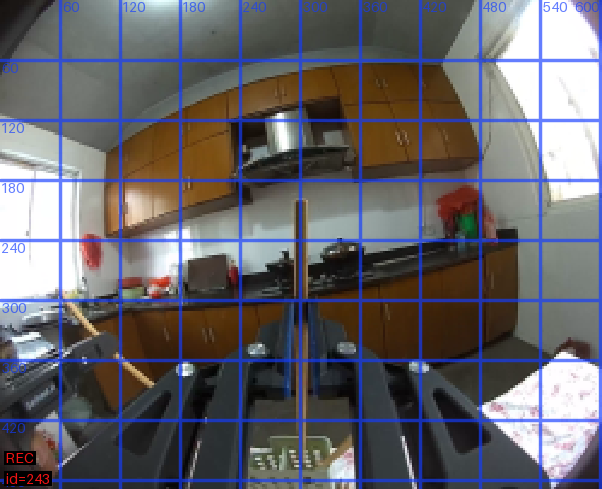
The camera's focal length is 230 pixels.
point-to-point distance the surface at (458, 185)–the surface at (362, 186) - 0.96m
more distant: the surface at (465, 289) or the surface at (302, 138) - the surface at (302, 138)
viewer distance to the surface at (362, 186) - 1.87m
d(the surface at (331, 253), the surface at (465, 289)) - 0.96m
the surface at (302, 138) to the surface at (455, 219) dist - 1.40m
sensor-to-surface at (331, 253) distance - 1.53m
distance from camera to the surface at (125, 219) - 1.75m
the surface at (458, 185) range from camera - 1.75m
